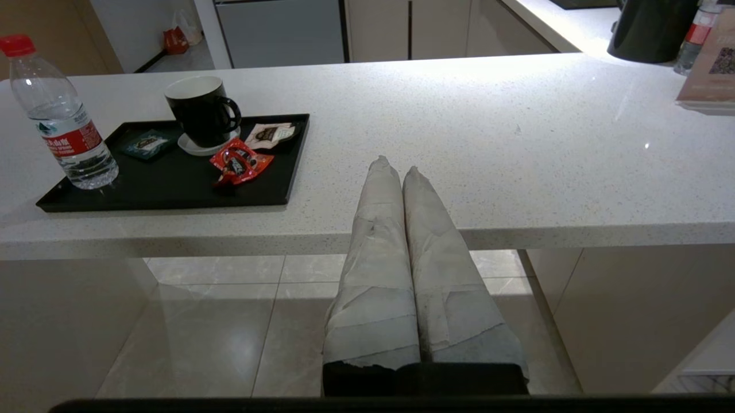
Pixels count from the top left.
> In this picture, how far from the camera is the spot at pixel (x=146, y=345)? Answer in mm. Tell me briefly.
Depth: 1299 millimetres.
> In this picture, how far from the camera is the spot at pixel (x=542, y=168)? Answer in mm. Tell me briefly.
Depth: 541 millimetres.
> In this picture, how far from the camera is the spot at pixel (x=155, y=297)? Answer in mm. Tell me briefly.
Depth: 1442 millimetres.
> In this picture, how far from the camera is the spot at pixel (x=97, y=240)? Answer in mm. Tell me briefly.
Depth: 471 millimetres.
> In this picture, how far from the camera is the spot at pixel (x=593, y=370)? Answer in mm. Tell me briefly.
Depth: 1040 millimetres.
